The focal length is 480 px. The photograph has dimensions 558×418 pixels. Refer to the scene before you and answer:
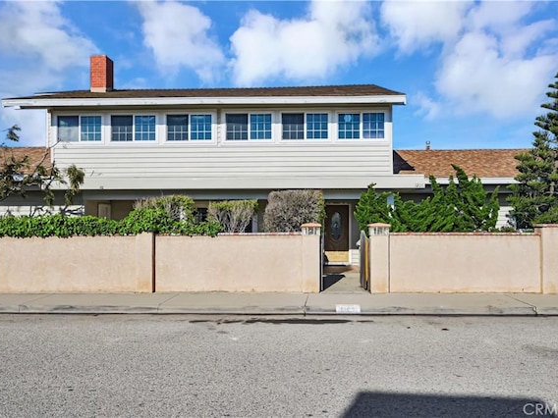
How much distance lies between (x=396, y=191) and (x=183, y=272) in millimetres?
7618

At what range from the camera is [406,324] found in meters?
8.48

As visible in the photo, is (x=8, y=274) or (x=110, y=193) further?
(x=110, y=193)

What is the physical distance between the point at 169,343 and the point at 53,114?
1165 centimetres

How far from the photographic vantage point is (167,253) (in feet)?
37.9

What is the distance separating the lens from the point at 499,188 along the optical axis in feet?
52.3

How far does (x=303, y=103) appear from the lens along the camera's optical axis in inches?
589

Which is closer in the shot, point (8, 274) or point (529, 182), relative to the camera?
point (8, 274)

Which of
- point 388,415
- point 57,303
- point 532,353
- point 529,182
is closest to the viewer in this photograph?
point 388,415

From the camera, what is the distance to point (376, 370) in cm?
570

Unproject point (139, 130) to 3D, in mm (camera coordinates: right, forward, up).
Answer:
(-4507, 15834, 2567)

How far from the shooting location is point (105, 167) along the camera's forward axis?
51.7 feet

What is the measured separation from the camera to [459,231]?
13.5 metres

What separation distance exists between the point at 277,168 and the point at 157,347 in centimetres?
925

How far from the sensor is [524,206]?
14672mm

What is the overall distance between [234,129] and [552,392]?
490 inches

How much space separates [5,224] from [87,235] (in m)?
2.06

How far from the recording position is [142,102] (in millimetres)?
15257

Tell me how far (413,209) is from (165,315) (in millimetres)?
7048

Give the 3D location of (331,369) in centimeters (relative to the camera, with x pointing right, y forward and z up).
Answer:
(63, 574, -191)

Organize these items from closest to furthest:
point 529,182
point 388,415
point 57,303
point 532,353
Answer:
point 388,415 < point 532,353 < point 57,303 < point 529,182

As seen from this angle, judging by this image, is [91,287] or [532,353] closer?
[532,353]

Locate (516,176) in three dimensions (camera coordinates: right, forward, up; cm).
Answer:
(759, 1531, 105)
